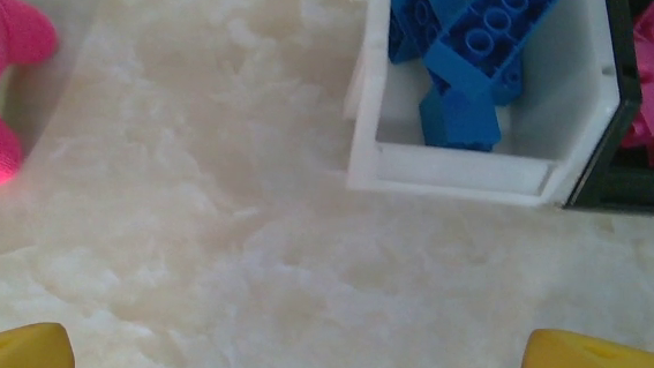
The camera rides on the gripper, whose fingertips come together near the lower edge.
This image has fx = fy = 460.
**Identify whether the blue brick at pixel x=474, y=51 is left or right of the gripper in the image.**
Right, judging by the image.

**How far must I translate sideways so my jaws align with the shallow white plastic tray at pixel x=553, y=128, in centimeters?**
14.0cm right, more or less.

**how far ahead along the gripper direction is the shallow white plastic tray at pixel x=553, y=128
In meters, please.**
Still 0.167m.

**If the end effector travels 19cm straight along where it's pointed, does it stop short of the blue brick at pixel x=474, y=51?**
no

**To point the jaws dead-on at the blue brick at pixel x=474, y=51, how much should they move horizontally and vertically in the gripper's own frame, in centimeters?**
Shift 8.0cm right and 3.7cm up.

